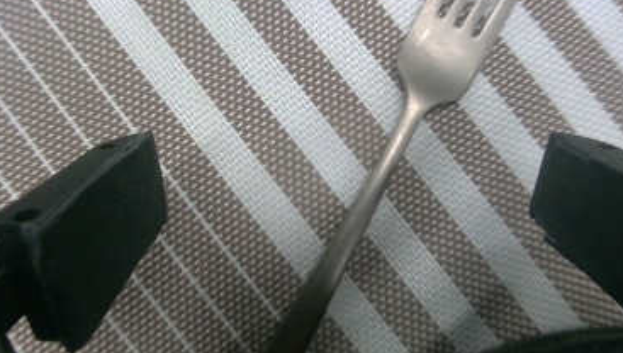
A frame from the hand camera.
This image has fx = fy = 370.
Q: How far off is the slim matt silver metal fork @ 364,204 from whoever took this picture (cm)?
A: Somewhere near 10.4 centimetres.
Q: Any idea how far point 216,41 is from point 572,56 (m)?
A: About 0.106 metres apart.
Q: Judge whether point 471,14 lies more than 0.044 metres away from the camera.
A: Yes
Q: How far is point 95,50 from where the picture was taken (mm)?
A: Close to 111 millimetres.
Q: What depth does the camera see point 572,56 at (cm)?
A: The camera is 10.7 centimetres from point 572,56.
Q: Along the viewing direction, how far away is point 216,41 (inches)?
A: It's roughly 4.3 inches from the lens.
